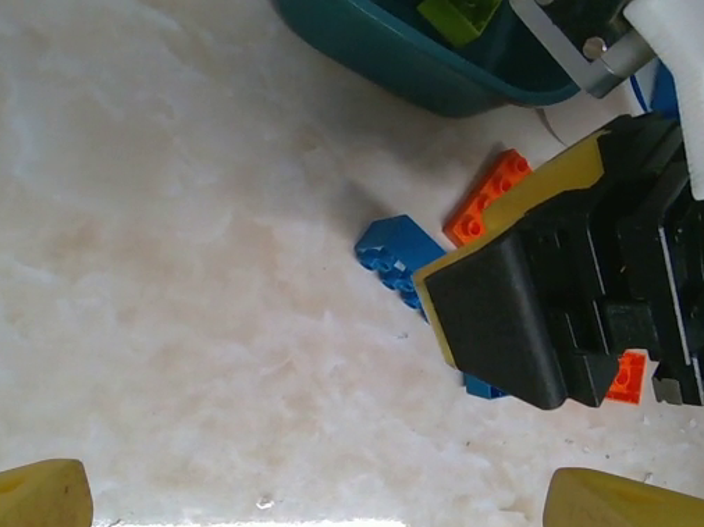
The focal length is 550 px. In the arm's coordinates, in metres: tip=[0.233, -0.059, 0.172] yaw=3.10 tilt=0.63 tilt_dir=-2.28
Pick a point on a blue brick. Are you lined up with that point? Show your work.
Blue brick: pixel (391, 253)
Spot straight below the gripper: (168, 377)
Gap right in the image ≈ 0.095 m
Gap up in the image ≈ 0.056 m
Image right, in the arm's axes = (cos(yaw), sin(yaw)) = (cos(3.10), sin(3.10)) = (-0.999, 0.042)
Image up, in the arm's axes = (-sin(yaw), cos(yaw)) = (-0.042, -0.999)
Move = gap right * image right + gap up * image up = 0.095 * (-0.999, 0.042) + 0.056 * (-0.042, -0.999) = (-0.097, -0.052) m
Goal = tip + move = (0.233, -0.059) + (-0.097, -0.052) = (0.136, -0.111) m
Length of the move = sqrt((-0.097)^2 + (-0.052)^2) = 0.110 m
Lined up (within 0.02 m)? 0.110 >= 0.02, so no
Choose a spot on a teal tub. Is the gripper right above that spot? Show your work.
Teal tub: pixel (408, 63)
Spot straight below the gripper: (168, 377)
Gap right in the image ≈ 0.091 m
Gap up in the image ≈ 0.137 m
Image right, in the arm's axes = (cos(yaw), sin(yaw)) = (cos(3.10), sin(3.10)) = (-0.999, 0.042)
Image up, in the arm's axes = (-sin(yaw), cos(yaw)) = (-0.042, -0.999)
Move = gap right * image right + gap up * image up = 0.091 * (-0.999, 0.042) + 0.137 * (-0.042, -0.999) = (-0.097, -0.133) m
Goal = tip + move = (0.233, -0.059) + (-0.097, -0.133) = (0.136, -0.192) m
Length of the move = sqrt((-0.097)^2 + (-0.133)^2) = 0.165 m
Lined up (within 0.02 m)? 0.165 >= 0.02, so no
